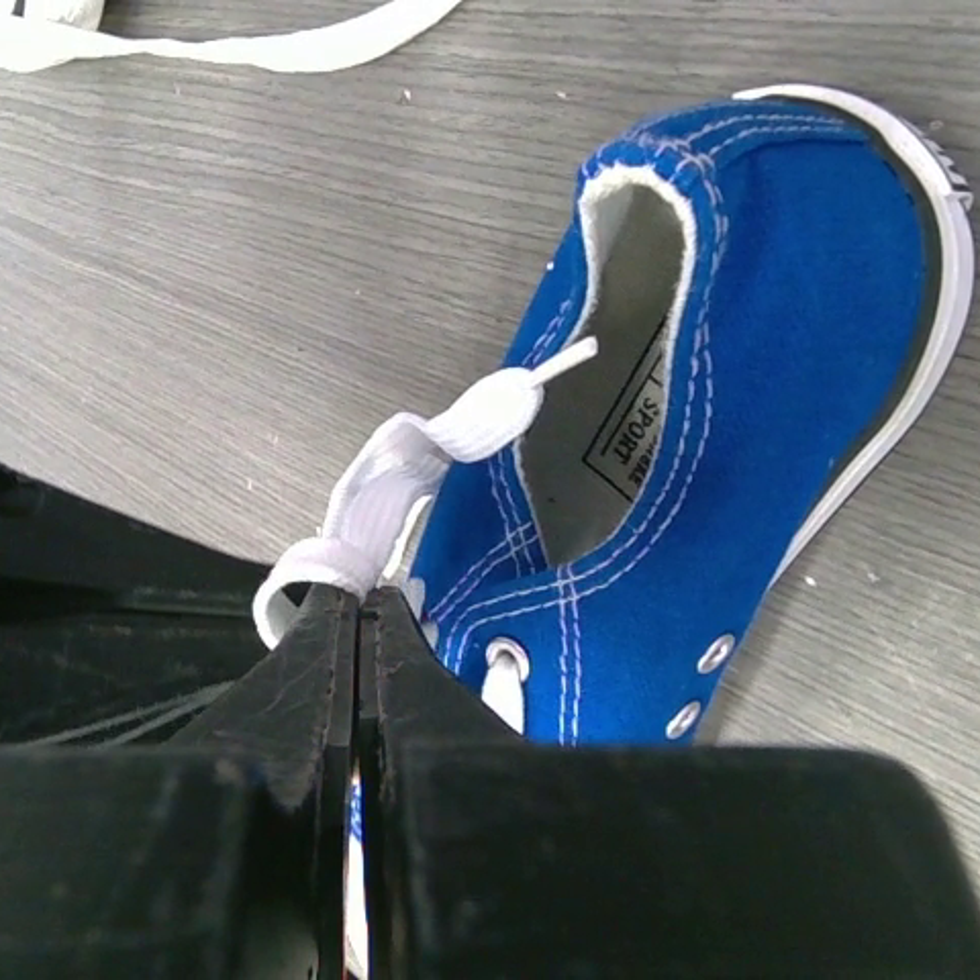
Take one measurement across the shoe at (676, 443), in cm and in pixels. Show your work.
Actual size: about 5.6 cm
Endpoints: (519, 332), (809, 538)
Size in the image = sqrt((809 - 519)^2 + (538 - 332)^2) = 356 px
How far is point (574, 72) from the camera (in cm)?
18.8
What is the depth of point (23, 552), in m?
0.128
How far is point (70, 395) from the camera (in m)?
0.375
